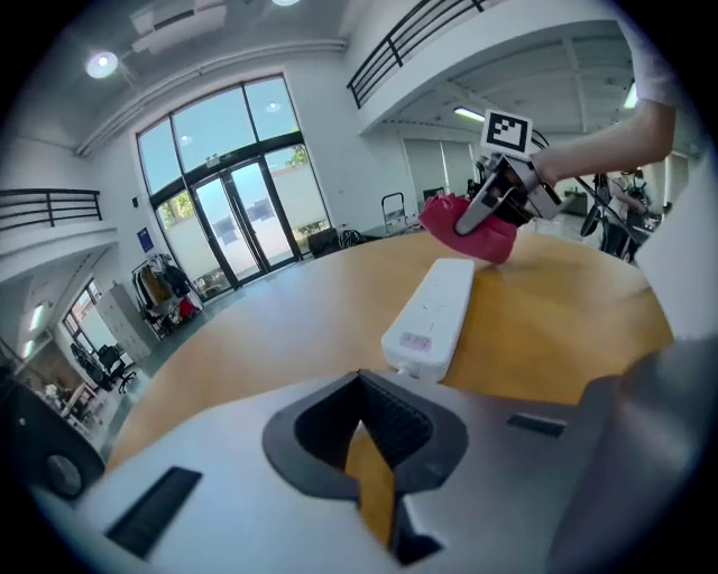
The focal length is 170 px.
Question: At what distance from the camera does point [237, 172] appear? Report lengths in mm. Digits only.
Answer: 2625

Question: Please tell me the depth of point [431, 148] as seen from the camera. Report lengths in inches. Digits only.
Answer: 158.4

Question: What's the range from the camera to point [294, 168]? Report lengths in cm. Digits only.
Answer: 310.1

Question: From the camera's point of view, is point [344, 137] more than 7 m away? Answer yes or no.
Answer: No.

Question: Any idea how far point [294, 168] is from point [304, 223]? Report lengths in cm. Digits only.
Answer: 124.5

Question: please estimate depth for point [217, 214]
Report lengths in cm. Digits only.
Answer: 274.6

